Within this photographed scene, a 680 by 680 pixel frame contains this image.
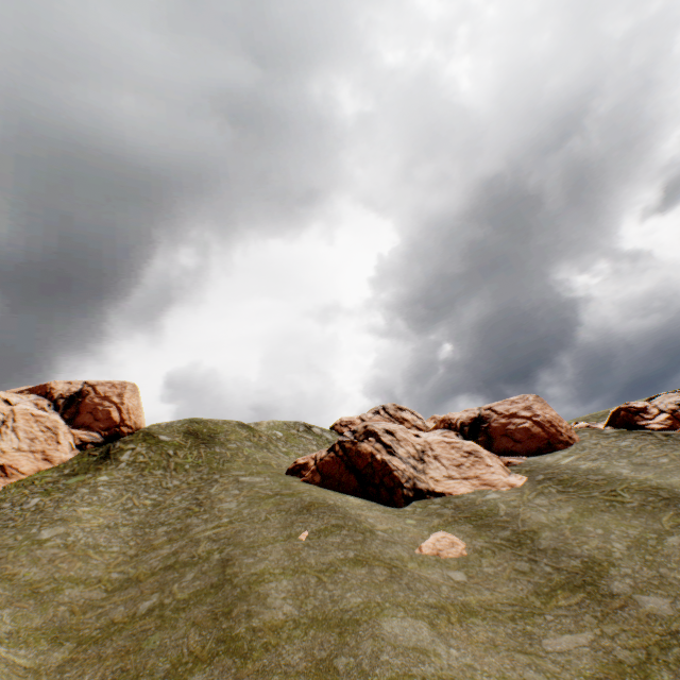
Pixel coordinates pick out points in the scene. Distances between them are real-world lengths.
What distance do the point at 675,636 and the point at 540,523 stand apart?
23.9 ft

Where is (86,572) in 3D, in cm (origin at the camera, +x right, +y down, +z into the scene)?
(-1262, 1157, 1694)

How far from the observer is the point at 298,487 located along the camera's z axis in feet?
85.3

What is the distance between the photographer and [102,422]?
40969 millimetres

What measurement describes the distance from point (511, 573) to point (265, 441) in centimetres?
3223

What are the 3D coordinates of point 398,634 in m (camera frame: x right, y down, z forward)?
(1.88, 9.42, 10.87)

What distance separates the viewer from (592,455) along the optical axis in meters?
24.8

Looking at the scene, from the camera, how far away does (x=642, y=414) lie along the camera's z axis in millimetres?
32031

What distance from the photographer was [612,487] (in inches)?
757

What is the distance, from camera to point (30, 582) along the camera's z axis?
15.7m

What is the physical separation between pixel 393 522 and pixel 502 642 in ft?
30.8

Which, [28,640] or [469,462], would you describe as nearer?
[28,640]

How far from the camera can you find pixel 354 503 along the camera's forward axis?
22922mm

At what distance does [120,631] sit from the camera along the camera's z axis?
12859 mm

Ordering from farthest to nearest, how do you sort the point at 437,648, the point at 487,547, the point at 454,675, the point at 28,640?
the point at 487,547 > the point at 28,640 > the point at 437,648 > the point at 454,675

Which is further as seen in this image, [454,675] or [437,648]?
[437,648]

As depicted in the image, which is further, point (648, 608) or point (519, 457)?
point (519, 457)

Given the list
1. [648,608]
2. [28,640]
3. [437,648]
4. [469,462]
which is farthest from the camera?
[469,462]

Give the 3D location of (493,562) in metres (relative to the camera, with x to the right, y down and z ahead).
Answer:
(6.98, 10.12, 15.45)

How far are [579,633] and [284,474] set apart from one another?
76.8 ft

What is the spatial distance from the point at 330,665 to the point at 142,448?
105 feet

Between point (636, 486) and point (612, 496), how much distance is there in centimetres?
164

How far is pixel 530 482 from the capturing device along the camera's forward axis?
74.3 ft
